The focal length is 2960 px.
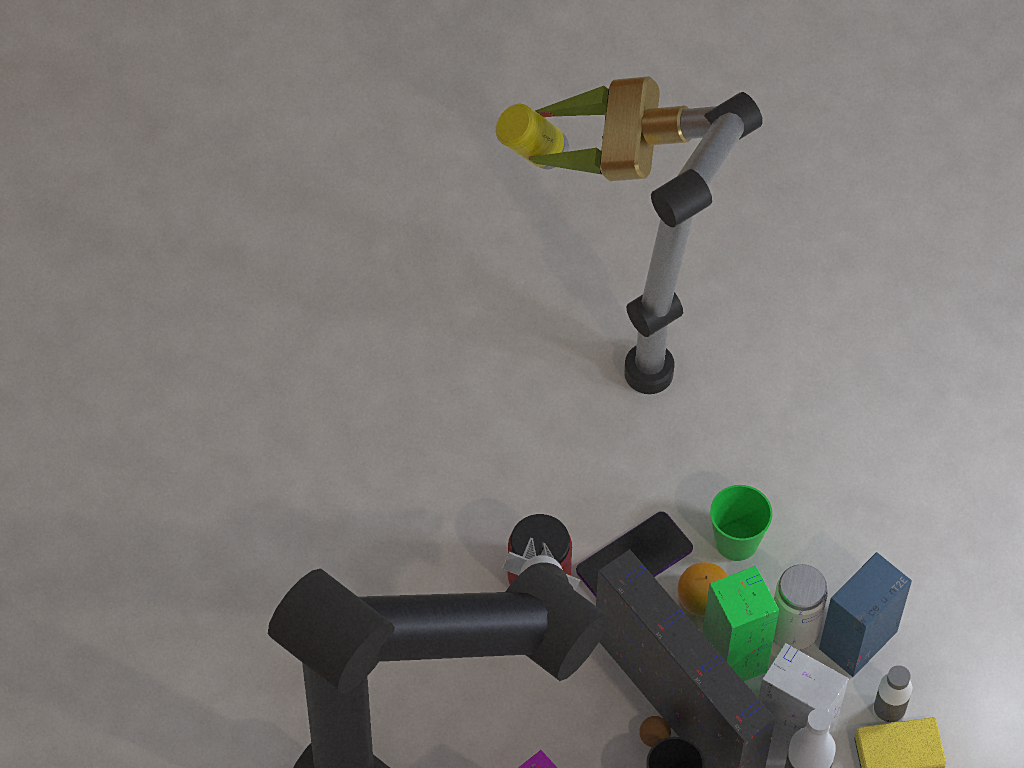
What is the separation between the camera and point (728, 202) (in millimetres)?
4449

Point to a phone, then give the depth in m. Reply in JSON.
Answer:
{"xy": [646, 543], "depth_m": 4.160}

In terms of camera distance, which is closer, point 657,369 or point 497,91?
point 657,369

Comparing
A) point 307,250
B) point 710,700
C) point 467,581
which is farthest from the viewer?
point 307,250

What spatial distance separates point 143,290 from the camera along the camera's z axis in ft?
14.33

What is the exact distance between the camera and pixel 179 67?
4564 mm

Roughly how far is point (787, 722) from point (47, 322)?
1239 mm

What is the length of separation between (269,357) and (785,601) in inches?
33.86

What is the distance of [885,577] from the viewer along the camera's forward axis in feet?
13.00

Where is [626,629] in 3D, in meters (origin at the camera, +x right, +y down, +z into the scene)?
(0.153, 0.328, 3.957)

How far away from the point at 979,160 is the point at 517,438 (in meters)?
0.85

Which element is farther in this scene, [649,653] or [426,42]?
[426,42]

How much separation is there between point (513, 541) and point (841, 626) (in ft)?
1.50

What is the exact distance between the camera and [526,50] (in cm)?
458.4

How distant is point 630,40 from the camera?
4.59 m

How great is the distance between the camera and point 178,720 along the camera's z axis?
13.234 ft

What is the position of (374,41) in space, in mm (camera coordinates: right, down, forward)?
(-213, -530, 4591)

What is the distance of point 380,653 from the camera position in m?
3.48
